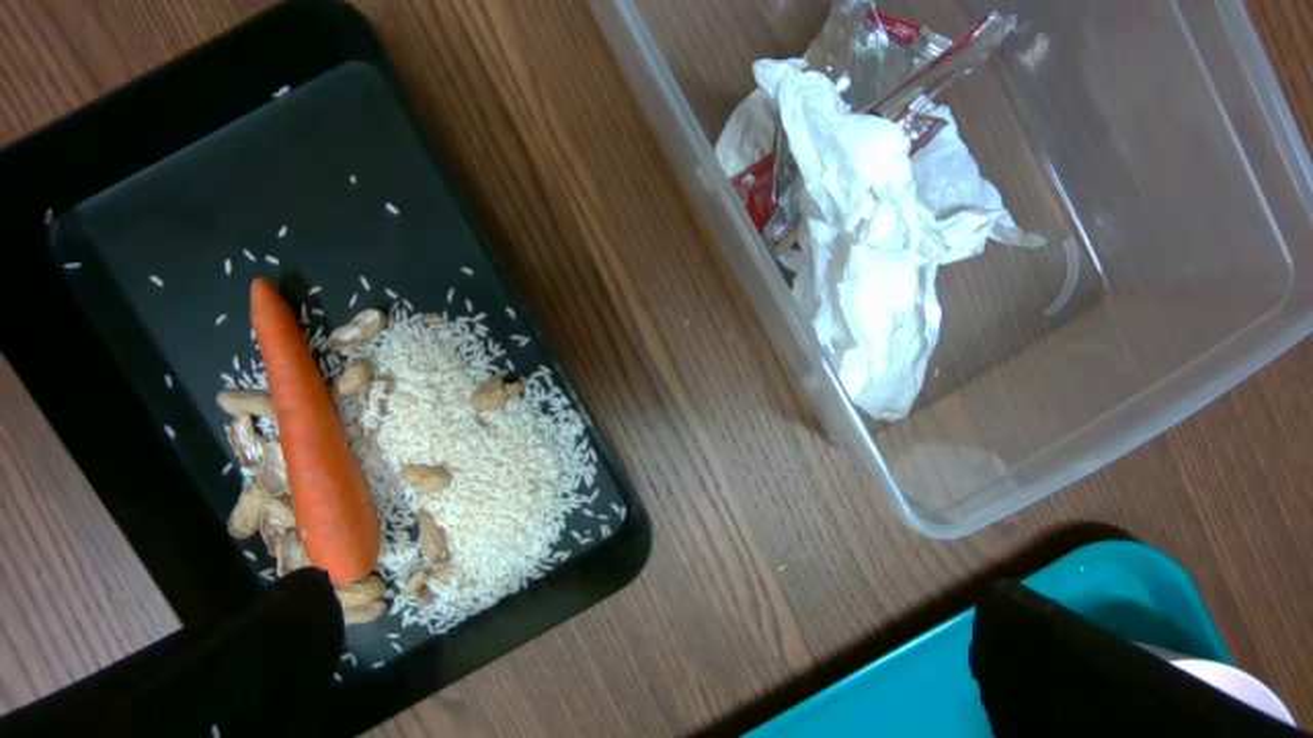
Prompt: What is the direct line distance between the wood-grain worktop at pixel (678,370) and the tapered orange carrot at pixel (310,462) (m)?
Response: 0.165

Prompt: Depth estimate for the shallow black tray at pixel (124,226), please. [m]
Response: 0.291

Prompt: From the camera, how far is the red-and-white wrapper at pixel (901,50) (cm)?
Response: 29.2

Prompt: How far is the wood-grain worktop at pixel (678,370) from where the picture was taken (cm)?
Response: 31.5

